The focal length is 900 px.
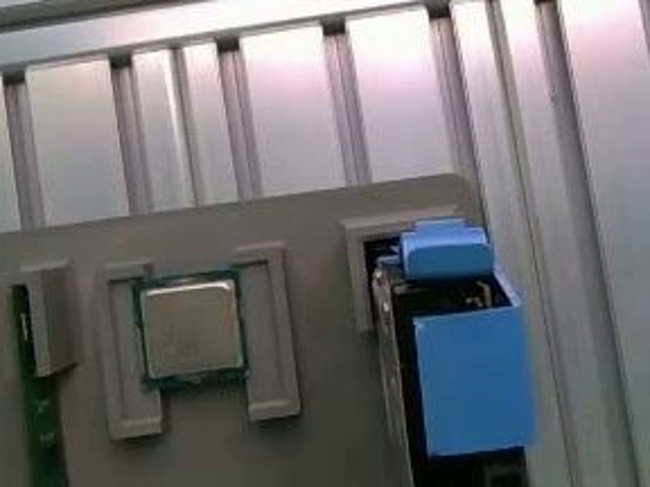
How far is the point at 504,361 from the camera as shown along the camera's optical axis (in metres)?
0.170

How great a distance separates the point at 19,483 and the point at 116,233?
9.1 centimetres

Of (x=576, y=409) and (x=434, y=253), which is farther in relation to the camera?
(x=576, y=409)

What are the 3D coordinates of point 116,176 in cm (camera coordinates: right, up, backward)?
(-7.5, 2.5, -32.8)

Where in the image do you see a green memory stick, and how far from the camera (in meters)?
(34,458), 0.303 meters

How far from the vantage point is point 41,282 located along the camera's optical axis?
30.3 cm

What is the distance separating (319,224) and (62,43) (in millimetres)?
115

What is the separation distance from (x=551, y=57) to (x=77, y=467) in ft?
0.733

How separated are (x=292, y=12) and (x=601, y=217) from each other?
0.445ft

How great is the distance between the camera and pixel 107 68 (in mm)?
328

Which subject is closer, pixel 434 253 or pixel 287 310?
pixel 434 253

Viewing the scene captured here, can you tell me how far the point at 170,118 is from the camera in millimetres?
327

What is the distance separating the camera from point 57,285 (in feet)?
1.024

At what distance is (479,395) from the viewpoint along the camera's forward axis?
16.9cm

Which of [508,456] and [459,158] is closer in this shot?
[508,456]

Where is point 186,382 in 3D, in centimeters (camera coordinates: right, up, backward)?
(-4.6, -4.6, -31.2)

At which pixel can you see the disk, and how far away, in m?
(470,370), 0.169 m

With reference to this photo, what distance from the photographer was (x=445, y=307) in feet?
0.567

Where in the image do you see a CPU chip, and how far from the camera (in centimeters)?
[192, 328], 30.9 centimeters

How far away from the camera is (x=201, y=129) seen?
0.326 meters
